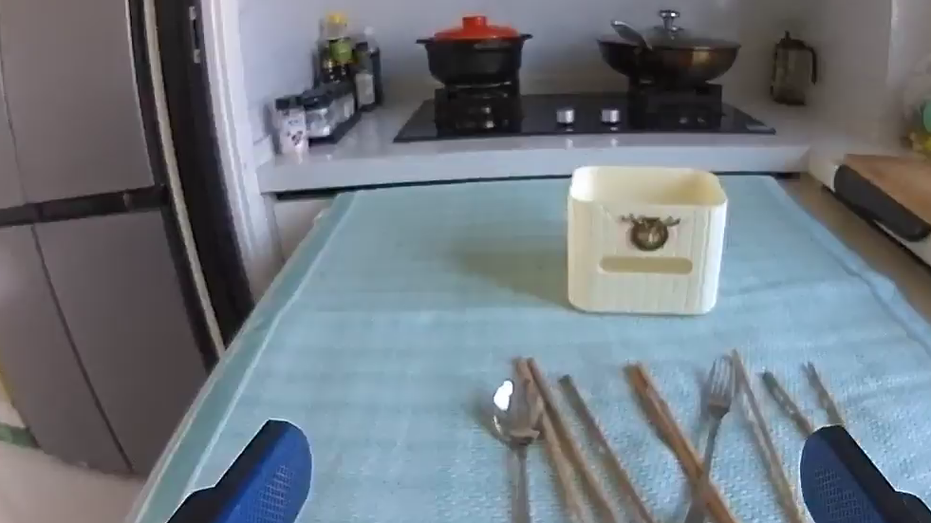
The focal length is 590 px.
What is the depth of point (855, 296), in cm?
62.6
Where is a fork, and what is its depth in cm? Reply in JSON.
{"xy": [723, 381], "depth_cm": 49.9}
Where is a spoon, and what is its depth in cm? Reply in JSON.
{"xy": [517, 415], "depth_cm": 45.4}
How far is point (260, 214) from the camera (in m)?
0.966
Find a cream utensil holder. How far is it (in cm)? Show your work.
Position in the image: (643, 231)
Edges: (567, 237), (723, 243)
Apparent size = √((723 − 567)² + (243 − 237)²) = 156 px
Physical size ≈ 15.6 cm
Distance = focal length × physical size ÷ apparent size = 590 × 15.6 ÷ 156 = 59.0 cm
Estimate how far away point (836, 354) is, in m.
0.530
